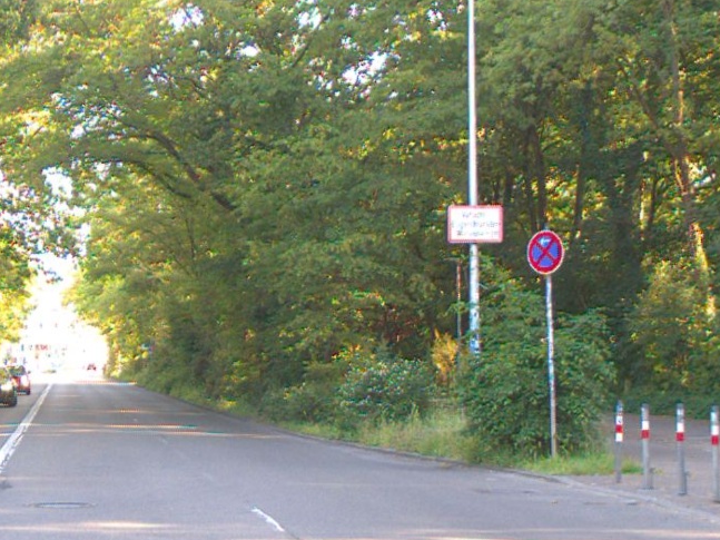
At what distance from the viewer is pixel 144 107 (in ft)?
177

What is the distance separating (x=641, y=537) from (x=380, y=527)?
7.84 ft

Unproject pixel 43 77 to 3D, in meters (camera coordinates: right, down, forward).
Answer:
(-10.12, -5.92, 57.30)

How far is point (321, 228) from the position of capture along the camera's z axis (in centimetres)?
4356

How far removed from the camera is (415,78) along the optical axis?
4384 centimetres

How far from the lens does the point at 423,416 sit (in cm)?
3276

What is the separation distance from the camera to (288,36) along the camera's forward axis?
5202 centimetres

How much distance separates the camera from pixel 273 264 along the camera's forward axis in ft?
144

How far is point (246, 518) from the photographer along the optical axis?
17590mm

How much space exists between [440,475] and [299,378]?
22.5 meters

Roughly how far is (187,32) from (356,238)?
20.8 metres

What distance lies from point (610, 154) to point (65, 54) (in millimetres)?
16237

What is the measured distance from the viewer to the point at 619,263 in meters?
52.5

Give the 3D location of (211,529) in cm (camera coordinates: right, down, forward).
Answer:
(-137, 230, 1664)

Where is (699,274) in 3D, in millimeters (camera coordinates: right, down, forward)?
(8177, 129, 45541)

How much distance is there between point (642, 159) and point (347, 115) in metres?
8.53

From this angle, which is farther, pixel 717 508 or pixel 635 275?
pixel 635 275

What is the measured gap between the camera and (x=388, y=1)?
148 ft

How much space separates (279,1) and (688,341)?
18078 mm
